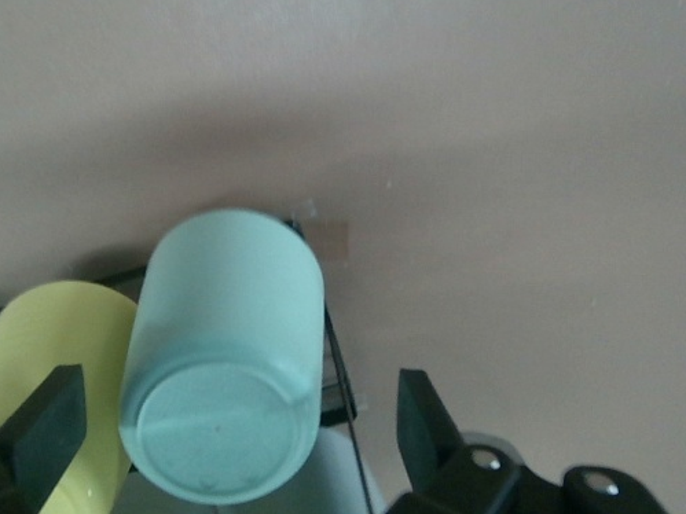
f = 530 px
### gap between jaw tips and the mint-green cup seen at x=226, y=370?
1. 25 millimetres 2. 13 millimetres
2.

